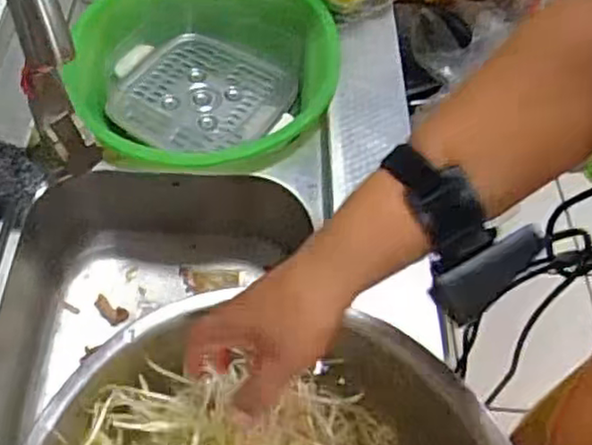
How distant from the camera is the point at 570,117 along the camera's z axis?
0.391m

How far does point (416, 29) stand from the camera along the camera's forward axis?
1236 millimetres

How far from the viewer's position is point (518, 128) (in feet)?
1.283

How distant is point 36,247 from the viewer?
81.4cm

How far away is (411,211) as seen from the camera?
15.83 inches

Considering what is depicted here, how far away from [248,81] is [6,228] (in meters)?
0.393

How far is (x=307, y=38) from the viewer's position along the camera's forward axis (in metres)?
0.870

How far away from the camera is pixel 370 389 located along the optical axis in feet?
1.895

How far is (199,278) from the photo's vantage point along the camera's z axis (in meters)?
0.868

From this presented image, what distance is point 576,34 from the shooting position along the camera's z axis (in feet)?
1.223

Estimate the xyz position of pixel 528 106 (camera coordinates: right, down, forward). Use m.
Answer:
(0.126, -0.068, 0.386)

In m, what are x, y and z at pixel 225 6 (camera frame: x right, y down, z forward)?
(-0.101, -0.308, 0.896)

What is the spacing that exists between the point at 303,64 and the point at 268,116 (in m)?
0.084

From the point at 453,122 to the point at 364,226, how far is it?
0.079 meters

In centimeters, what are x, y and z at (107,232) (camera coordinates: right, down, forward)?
(-24.9, 1.1, 84.2)
